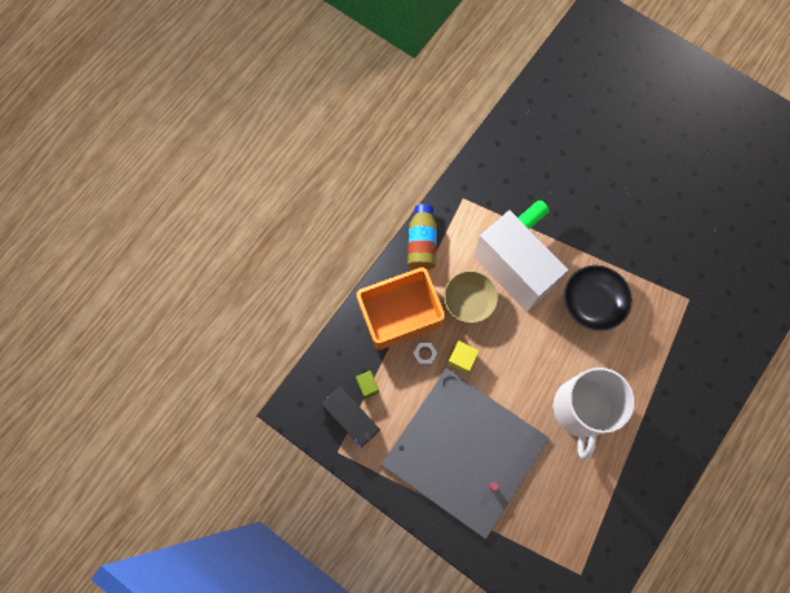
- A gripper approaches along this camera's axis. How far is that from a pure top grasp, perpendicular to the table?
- 15°
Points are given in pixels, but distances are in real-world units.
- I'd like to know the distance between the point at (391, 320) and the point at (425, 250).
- 0.121 meters
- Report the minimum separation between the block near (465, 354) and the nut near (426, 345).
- 0.021 meters
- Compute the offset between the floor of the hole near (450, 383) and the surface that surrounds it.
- 0.004 meters
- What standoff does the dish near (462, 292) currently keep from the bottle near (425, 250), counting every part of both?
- 0.034 meters
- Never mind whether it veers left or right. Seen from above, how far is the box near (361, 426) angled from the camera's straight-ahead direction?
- 42°
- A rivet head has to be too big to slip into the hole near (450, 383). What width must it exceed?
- 0.023 meters
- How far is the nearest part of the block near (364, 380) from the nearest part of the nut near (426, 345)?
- 0.070 meters
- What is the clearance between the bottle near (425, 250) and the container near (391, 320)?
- 0.014 meters
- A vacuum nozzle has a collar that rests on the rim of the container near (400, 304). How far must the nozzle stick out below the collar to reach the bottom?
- 0.052 meters
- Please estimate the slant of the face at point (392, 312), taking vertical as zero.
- 90°
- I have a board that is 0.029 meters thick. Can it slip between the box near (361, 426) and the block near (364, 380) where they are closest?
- no
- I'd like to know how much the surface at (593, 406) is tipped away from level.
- 0°
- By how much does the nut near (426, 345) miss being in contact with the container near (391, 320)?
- 0.014 meters
